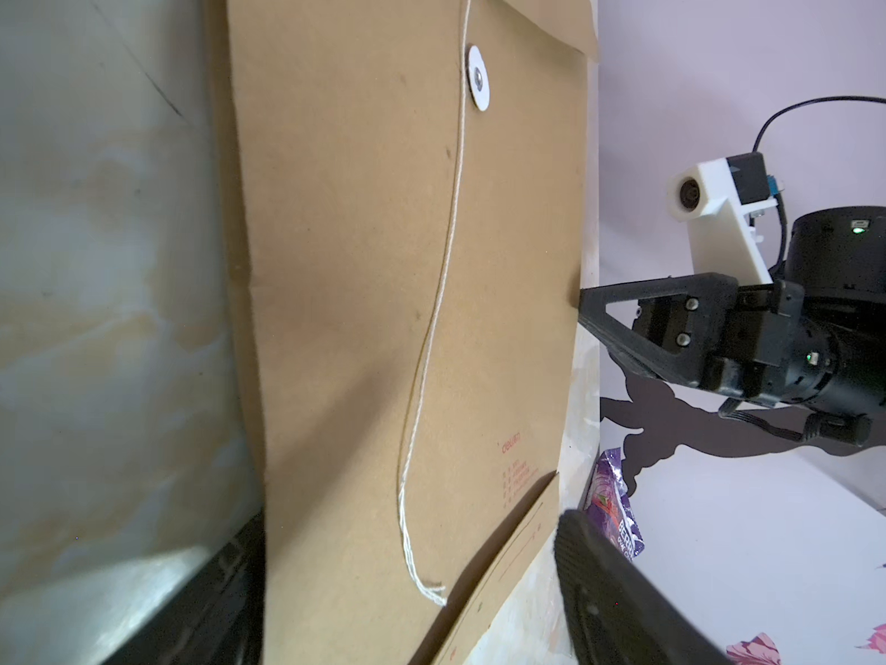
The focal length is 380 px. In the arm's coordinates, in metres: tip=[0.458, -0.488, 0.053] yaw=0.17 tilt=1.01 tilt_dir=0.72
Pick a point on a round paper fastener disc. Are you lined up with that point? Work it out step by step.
Round paper fastener disc: pixel (474, 66)
Where the gripper would land if it went straight down: (349, 508)
Error right in the picture ~ 0.058 m
Error up in the picture ~ 0.145 m
Picture right, in the arm's axes = (cos(yaw), sin(yaw)) = (cos(0.17), sin(0.17)) = (0.986, 0.169)
Picture up, in the arm's axes = (-sin(yaw), cos(yaw)) = (-0.169, 0.986)
Move = error right * picture right + error up * picture up = 0.058 * (0.986, 0.169) + 0.145 * (-0.169, 0.986) = (0.033, 0.153) m
Goal = tip + move = (0.458, -0.488) + (0.033, 0.153) = (0.491, -0.335) m
Distance to move = sqrt(0.033**2 + 0.153**2) = 0.157 m
Lined up (within 0.02 m)? 0.157 >= 0.02, so no
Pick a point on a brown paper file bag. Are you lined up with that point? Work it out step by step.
Brown paper file bag: pixel (336, 85)
Where the gripper would land if it went straight down: (349, 508)
Error right in the picture ~ -0.011 m
Error up in the picture ~ 0.106 m
Picture right, in the arm's axes = (cos(yaw), sin(yaw)) = (cos(0.17), sin(0.17)) = (0.986, 0.169)
Picture up, in the arm's axes = (-sin(yaw), cos(yaw)) = (-0.169, 0.986)
Move = error right * picture right + error up * picture up = -0.011 * (0.986, 0.169) + 0.106 * (-0.169, 0.986) = (-0.029, 0.103) m
Goal = tip + move = (0.458, -0.488) + (-0.029, 0.103) = (0.429, -0.385) m
Distance to move = sqrt((-0.029)**2 + 0.103**2) = 0.107 m
Lined up (within 0.02 m)? 0.107 >= 0.02, so no
